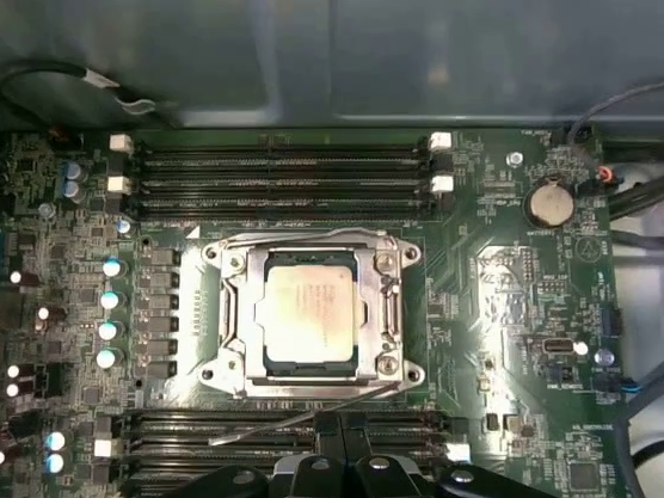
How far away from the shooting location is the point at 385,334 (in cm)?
21.3

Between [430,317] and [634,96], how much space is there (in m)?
0.131

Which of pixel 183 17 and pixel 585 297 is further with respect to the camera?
pixel 585 297

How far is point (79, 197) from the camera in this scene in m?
0.223

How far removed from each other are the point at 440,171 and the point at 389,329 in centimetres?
7.5

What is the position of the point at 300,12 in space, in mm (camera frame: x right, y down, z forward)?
(-10, -76, 152)

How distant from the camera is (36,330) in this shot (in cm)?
21.4

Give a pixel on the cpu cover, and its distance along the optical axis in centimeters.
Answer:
(387, 307), 21.6 centimeters

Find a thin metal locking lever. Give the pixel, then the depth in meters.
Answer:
[278,425], 0.211 meters

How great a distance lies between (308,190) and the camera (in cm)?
22.7

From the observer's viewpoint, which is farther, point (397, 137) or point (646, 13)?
point (397, 137)

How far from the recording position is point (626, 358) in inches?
9.27

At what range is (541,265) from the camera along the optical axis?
0.228m

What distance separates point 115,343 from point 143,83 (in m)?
0.118

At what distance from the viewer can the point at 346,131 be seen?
0.234m

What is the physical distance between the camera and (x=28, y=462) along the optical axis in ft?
0.676

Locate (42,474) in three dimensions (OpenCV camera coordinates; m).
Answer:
(-0.131, 0.102, 0.206)

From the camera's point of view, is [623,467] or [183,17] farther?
[623,467]

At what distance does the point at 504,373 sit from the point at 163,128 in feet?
0.663
